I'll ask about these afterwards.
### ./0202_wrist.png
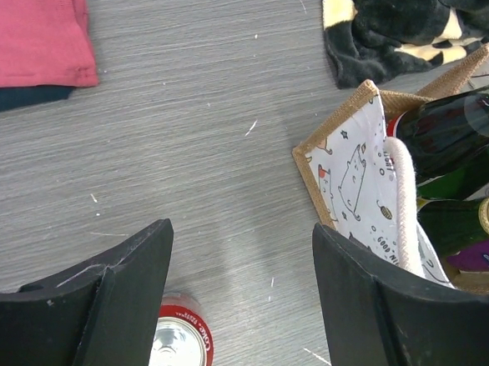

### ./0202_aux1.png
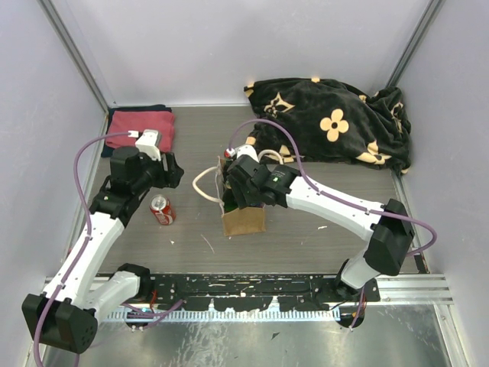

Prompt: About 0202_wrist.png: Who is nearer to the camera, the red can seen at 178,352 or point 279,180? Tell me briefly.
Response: It looks like the red can seen at 178,352 is nearer.

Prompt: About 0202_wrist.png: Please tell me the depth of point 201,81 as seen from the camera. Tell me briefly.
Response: Close to 38 cm.

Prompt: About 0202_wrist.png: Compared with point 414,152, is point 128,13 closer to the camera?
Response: No

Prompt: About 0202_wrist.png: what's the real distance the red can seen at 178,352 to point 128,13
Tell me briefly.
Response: It comes to 37 cm.

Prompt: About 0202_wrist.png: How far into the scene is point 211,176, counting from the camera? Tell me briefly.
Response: That's 36 cm.

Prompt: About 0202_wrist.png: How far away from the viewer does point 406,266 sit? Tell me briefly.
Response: Roughly 15 cm from the viewpoint.

